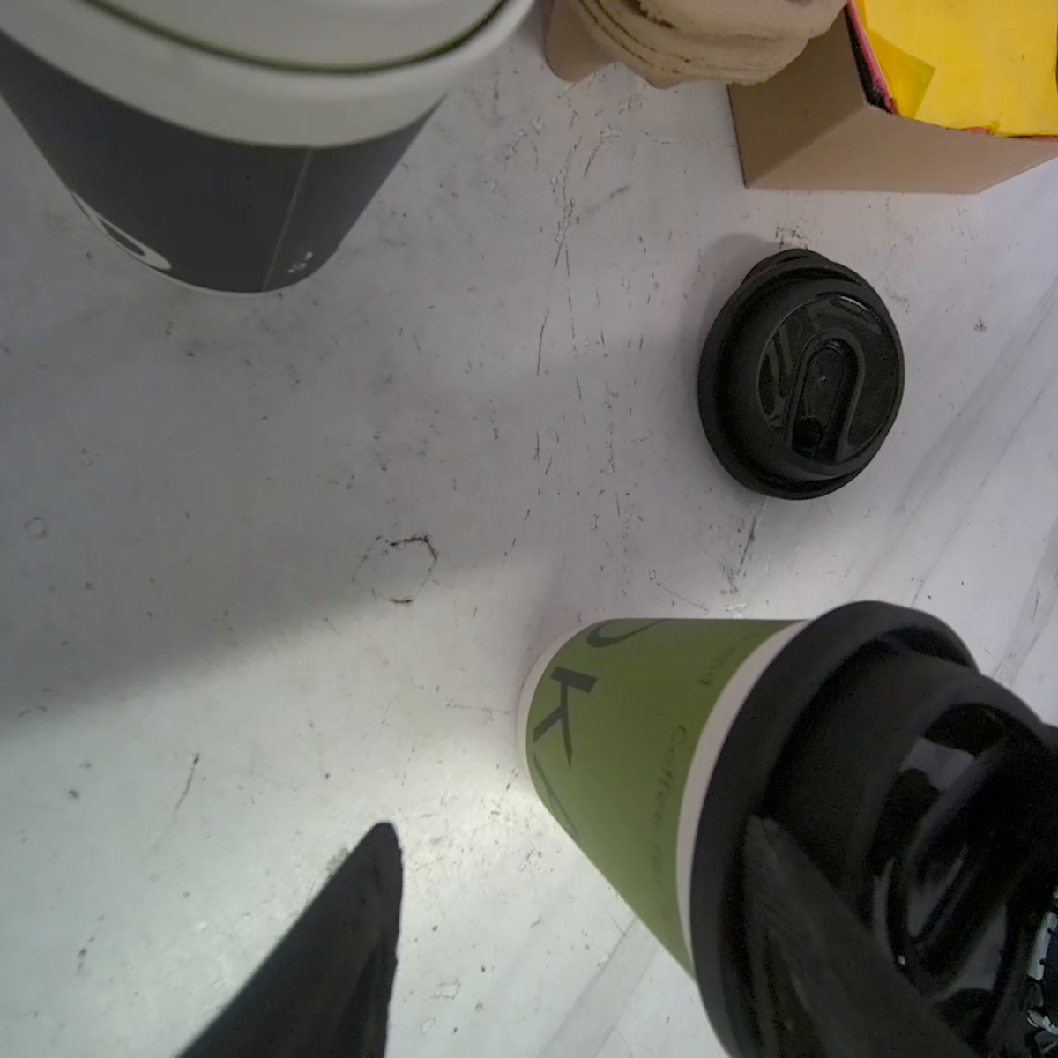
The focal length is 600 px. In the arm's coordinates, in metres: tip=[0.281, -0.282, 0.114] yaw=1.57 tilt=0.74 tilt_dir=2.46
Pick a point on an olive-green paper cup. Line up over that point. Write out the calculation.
Olive-green paper cup: pixel (615, 762)
Going straight down, the gripper lands at: (417, 723)
Error right in the image ~ 0.027 m
Error up in the image ~ 0.002 m
Image right, in the arm's axes = (cos(yaw), sin(yaw)) = (cos(1.57), sin(1.57)) = (0.001, 1.000)
Image up, in the arm's axes = (-sin(yaw), cos(yaw)) = (-1.000, 0.001)
Move = error right * image right + error up * image up = 0.027 * (0.001, 1.000) + 0.002 * (-1.000, 0.001) = (-0.002, 0.027) m
Target = tip + move = (0.281, -0.282) + (-0.002, 0.027) = (0.279, -0.255) m
Length of the move = sqrt((-0.002)**2 + 0.027**2) = 0.027 m
Lined up before the move (within 0.02 m)? 0.027 >= 0.02, so no
